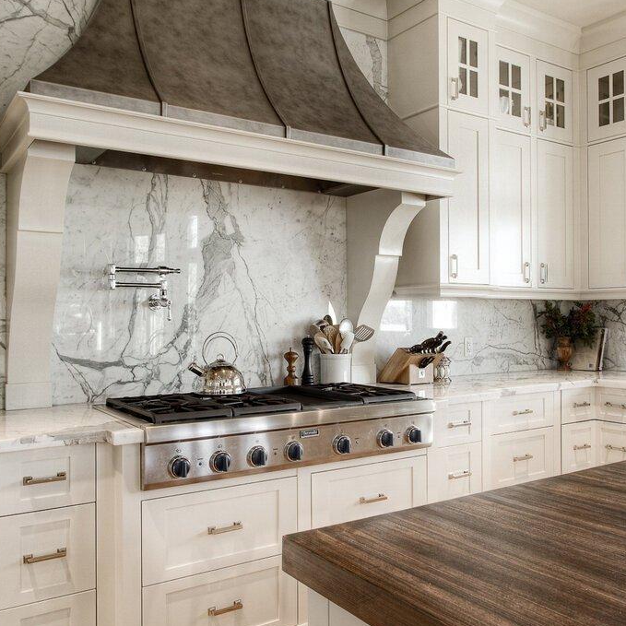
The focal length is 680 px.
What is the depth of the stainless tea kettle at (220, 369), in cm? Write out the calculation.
Edge pixels: (216, 331), (216, 395)
Physical size ≈ 26.7 cm
Size in the image = 395 - 331 = 64 px
Depth = focal length · physical size / size in the image = 680 · 26.7 / 64 = 283.7 cm
